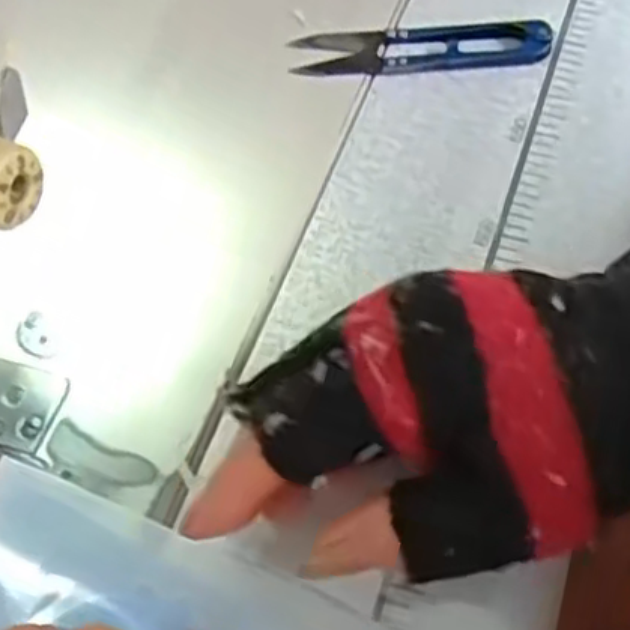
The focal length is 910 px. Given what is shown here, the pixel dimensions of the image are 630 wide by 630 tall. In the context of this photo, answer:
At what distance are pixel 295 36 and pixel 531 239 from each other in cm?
14.1

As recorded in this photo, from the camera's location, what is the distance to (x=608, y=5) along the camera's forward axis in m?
0.375

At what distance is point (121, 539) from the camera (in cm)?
28.2

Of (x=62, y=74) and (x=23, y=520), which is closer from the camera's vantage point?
(x=23, y=520)

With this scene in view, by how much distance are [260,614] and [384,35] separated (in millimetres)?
236

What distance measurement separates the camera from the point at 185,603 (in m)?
0.271

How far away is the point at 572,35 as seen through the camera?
1.210ft

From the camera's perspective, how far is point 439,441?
21.5cm

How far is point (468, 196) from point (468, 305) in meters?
0.119

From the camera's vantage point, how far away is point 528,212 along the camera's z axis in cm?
33.1

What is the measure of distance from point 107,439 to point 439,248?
132mm

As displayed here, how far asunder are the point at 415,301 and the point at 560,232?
0.386 feet

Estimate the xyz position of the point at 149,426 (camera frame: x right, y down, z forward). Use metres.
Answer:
(-0.054, 0.037, 0.309)

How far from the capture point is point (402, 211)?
0.336m

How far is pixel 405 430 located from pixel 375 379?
14 millimetres

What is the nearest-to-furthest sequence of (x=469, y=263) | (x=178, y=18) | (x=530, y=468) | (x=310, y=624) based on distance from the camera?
(x=530, y=468) < (x=310, y=624) < (x=469, y=263) < (x=178, y=18)

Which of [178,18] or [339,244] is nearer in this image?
[339,244]

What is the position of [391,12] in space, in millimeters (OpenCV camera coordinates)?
(33, -128, 382)

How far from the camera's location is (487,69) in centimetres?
36.5

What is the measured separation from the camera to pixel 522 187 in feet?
1.101

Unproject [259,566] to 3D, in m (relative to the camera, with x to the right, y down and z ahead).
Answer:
(-0.016, 0.074, 0.274)

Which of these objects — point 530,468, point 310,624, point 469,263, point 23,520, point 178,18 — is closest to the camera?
point 530,468
